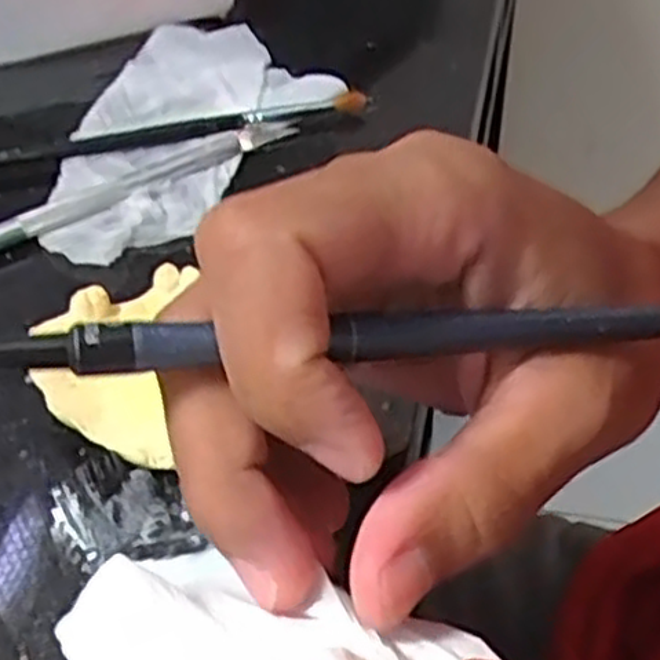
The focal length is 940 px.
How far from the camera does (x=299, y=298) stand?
14.2cm

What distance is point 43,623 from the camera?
0.698 feet

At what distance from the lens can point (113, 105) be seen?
38.3 cm

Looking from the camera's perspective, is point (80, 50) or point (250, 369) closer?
point (250, 369)

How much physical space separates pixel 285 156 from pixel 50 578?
0.207 meters

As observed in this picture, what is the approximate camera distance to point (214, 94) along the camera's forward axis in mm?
399

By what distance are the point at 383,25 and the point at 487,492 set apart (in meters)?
0.692

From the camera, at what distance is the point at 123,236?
1.056 ft

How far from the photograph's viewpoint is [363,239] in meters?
0.151

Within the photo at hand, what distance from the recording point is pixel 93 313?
26.6cm

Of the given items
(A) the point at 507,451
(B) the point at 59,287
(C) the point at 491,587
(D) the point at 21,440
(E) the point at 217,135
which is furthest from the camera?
(C) the point at 491,587

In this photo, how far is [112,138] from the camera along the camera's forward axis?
36.4cm

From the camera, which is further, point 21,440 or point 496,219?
point 21,440

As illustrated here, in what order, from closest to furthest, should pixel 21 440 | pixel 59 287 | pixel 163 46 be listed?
pixel 21 440, pixel 59 287, pixel 163 46

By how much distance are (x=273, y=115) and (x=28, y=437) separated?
0.177 metres

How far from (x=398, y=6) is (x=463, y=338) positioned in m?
0.684

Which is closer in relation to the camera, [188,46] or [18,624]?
[18,624]

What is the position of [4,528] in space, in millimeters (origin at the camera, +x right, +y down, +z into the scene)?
(-81, 50, 233)

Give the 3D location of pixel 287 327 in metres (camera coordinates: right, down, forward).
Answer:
(-0.006, 0.000, 0.141)

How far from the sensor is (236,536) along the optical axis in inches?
6.04

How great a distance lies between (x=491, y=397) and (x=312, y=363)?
0.156ft

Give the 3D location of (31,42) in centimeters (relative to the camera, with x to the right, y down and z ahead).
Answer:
(-13.3, -12.7, 42.9)

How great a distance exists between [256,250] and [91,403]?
131 millimetres
